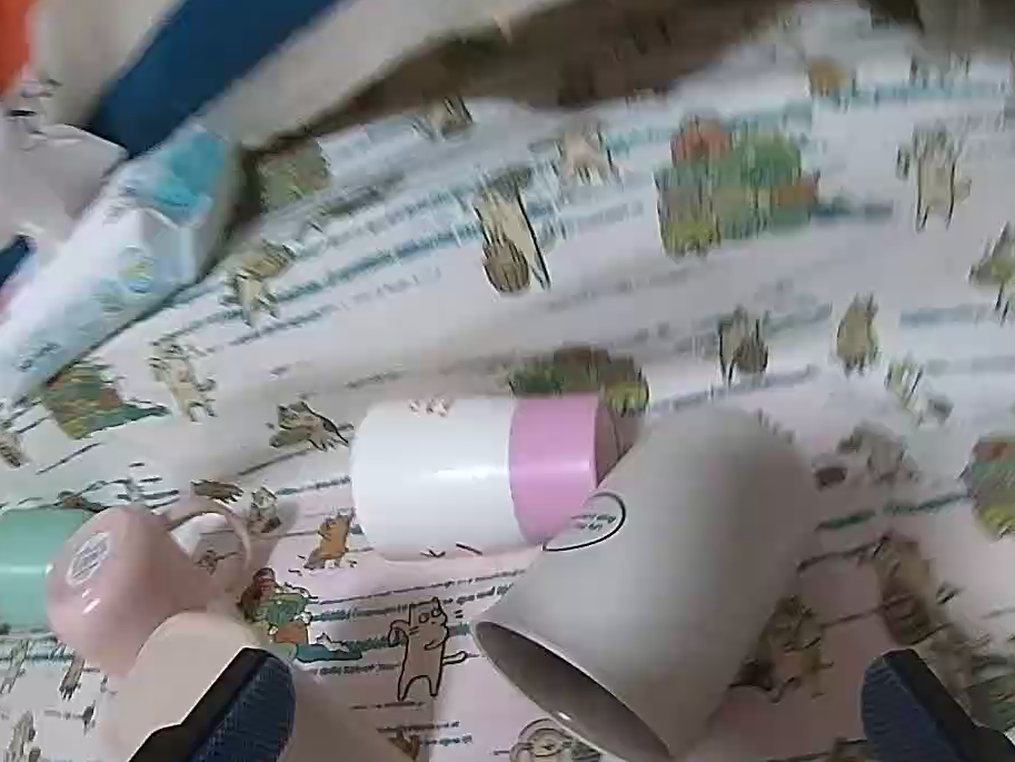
(1) To wedge a folded napkin into the gap between the white mug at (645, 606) and the pink cup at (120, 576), which side of the white mug should it go against, from the camera's view: right or left?
Solution: left
(2) With pixel x increasing to the right, is the pink cup's x-coordinate minus the image centre's x negative or positive?
Solution: negative
